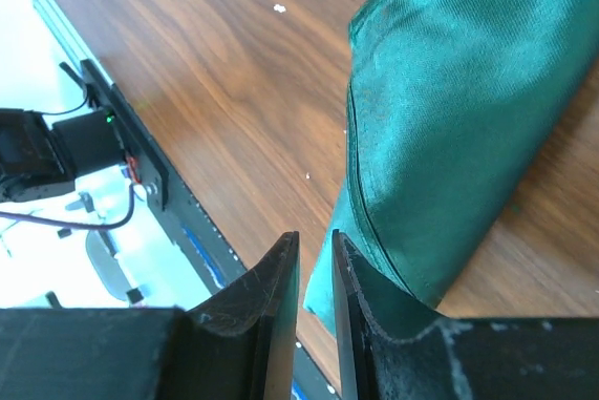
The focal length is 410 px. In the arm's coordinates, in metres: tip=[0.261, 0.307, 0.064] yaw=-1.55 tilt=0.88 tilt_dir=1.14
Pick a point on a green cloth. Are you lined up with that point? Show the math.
Green cloth: pixel (478, 38)
Spot straight below the gripper: (341, 223)
Gap right in the picture: about 0.037 m
Gap up in the picture: about 0.072 m
Picture right, in the arm's axes = (cos(yaw), sin(yaw)) = (cos(-1.55), sin(-1.55)) = (0.021, -1.000)
Picture up, in the arm's axes = (-sin(yaw), cos(yaw)) = (1.000, 0.021)
Move = gap right * picture right + gap up * picture up = 0.037 * (0.021, -1.000) + 0.072 * (1.000, 0.021) = (0.073, -0.035) m
Goal = tip + move = (0.261, 0.307) + (0.073, -0.035) = (0.334, 0.272) m
Length of the move = sqrt(0.073^2 + (-0.035)^2) = 0.081 m
Lined up (within 0.02 m)? 0.081 >= 0.02, so no
